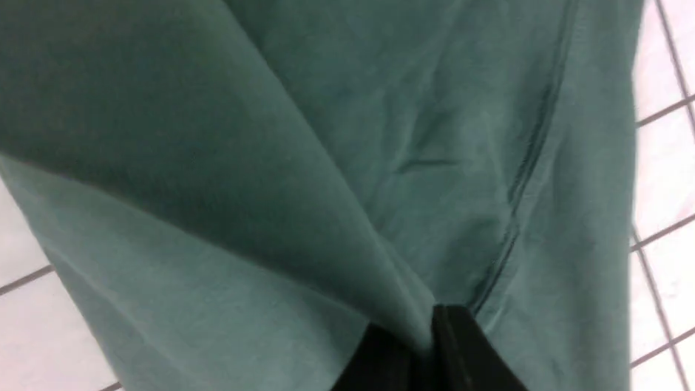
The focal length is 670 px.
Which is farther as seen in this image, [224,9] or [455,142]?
[455,142]

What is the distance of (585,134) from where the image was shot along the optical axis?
0.253m

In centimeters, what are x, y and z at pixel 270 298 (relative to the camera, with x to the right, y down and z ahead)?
(-2.5, 3.5, 22.8)

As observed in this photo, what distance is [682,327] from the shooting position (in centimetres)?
28.3

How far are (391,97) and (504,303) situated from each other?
91mm

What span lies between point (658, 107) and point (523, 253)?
8.2 centimetres

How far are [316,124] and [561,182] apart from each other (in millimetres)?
97

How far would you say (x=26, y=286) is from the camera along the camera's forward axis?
23.2 cm

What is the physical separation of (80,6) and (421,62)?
111 mm

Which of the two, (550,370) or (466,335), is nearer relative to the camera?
(466,335)

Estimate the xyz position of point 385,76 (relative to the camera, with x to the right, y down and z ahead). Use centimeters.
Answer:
(1.4, -4.2, 23.8)

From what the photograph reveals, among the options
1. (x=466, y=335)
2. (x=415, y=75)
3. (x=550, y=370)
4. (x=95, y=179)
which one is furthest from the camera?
(x=550, y=370)

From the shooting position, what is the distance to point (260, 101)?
0.223 m

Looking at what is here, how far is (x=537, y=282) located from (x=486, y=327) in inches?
1.06

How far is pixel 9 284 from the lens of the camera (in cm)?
23.1

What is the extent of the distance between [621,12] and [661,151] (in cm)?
6.0

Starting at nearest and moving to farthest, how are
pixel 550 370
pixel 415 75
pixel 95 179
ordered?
pixel 95 179
pixel 415 75
pixel 550 370

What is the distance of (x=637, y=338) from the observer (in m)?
0.279

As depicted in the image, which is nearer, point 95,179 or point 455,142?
point 95,179

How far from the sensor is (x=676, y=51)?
26.1 cm

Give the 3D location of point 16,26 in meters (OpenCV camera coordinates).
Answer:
(-0.098, -0.051, 0.209)

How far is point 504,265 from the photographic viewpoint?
0.839 feet

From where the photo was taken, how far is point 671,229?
274 millimetres
